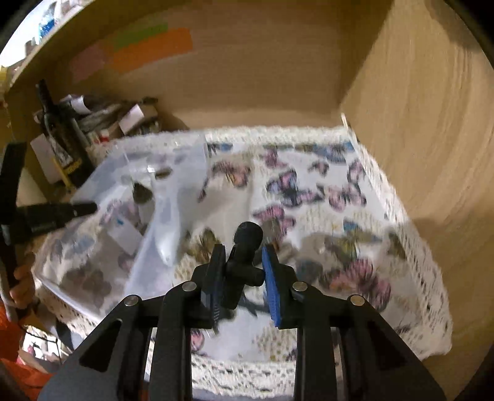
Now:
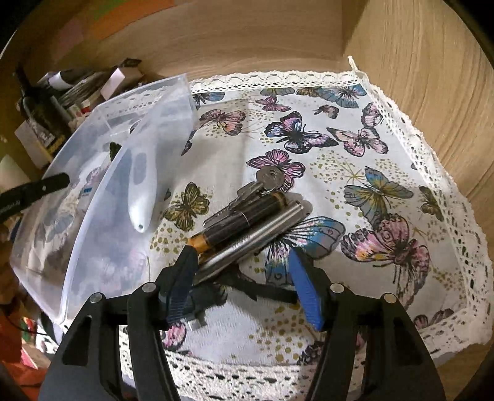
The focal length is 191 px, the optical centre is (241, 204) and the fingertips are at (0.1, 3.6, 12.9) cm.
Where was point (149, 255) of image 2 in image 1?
[174, 282]
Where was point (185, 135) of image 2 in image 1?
[200, 184]
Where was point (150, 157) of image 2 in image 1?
[173, 203]
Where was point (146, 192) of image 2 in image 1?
[171, 231]
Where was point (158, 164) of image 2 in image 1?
[180, 209]
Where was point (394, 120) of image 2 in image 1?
[374, 176]
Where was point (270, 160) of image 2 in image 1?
[269, 214]
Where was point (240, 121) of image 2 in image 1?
[246, 175]
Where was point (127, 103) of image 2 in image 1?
[144, 141]
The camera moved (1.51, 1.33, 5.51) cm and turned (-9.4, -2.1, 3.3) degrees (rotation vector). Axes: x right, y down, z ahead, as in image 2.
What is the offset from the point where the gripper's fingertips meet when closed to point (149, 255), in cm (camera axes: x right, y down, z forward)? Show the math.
Same point in image 1: (174, 282)
Lens distortion: too large to triangulate
Depth by eye ≈ 14.2 cm
Right of the camera ≈ -7.7 cm
Down from the camera ≈ 4.2 cm
From the fingertips = (right, down, depth) - fingertips = (-7.7, 4.2, 14.2) - (0.1, 3.6, 12.9) = (-7.8, 0.6, 1.3) cm
Between the fingers? no
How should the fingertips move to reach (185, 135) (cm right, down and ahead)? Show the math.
Same point in image 1: (200, 184)
Lens distortion: too large to triangulate
Depth by eye ≈ 22.1 cm
Right of the camera ≈ -7.1 cm
Down from the camera ≈ -8.7 cm
From the fingertips = (right, down, depth) - fingertips = (-7.1, -8.7, 22.1) - (0.1, 3.6, 12.9) = (-7.2, -12.3, 9.2) cm
Between the fingers? no
